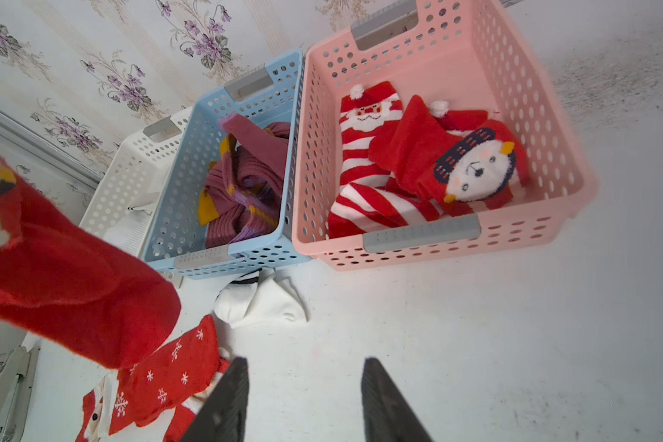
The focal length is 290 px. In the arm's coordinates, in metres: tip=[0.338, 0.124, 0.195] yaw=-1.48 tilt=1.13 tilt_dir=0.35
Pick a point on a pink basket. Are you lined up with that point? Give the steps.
Pink basket: pixel (464, 59)
Going straight down, the gripper lands at: (413, 401)
Offset right in the picture ≈ 0.134 m
Offset up in the picture ≈ 0.343 m
Picture right, in the arm's axes = (cos(yaw), sin(yaw)) = (cos(-1.48), sin(-1.48)) = (0.091, -0.996)
Picture up, in the arm's axes = (-sin(yaw), cos(yaw)) = (0.996, 0.091)
Move = offset right × picture right + offset up × picture up = 0.134 × (0.091, -0.996) + 0.343 × (0.996, 0.091) = (0.354, -0.102) m
New position = tip + move = (0.338, 0.124) + (0.354, -0.102) = (0.692, 0.022) m
Distance to move = √(0.354² + (-0.102)²) = 0.368 m
Lined up (within 0.02 m)? 0.368 ≥ 0.02, so no
